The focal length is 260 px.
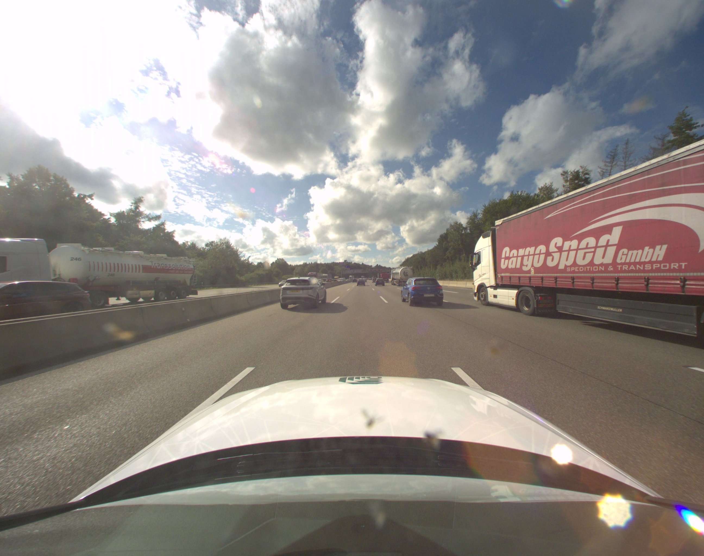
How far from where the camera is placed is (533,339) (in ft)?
20.3

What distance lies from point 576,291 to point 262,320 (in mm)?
11094

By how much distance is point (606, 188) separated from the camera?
268 inches

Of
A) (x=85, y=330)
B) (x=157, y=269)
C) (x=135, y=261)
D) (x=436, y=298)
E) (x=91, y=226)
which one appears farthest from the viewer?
(x=91, y=226)

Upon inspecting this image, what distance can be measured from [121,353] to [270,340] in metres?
3.08

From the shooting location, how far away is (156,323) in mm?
8013

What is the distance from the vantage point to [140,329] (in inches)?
291

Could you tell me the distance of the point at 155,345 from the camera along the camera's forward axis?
637 centimetres

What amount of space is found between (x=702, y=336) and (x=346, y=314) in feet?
31.2

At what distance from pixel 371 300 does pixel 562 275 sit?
441 inches

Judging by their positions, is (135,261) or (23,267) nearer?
(23,267)

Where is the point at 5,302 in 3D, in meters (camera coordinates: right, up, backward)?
(-12.11, -0.87, -9.08)

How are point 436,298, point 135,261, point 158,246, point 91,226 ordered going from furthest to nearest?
point 158,246 > point 91,226 > point 135,261 > point 436,298

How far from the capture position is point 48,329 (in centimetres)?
534

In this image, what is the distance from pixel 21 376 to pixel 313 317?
7.19m

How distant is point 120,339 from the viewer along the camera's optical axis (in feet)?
21.9

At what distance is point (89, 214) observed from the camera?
148 ft

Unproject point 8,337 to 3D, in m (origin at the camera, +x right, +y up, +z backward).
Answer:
(-6.24, -1.08, -4.72)

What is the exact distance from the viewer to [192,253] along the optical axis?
7937cm

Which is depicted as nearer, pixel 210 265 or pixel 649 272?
pixel 649 272

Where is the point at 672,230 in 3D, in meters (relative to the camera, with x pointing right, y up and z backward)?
(6.47, 0.94, -5.39)

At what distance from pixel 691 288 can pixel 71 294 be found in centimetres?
1966

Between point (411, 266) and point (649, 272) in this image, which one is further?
point (411, 266)
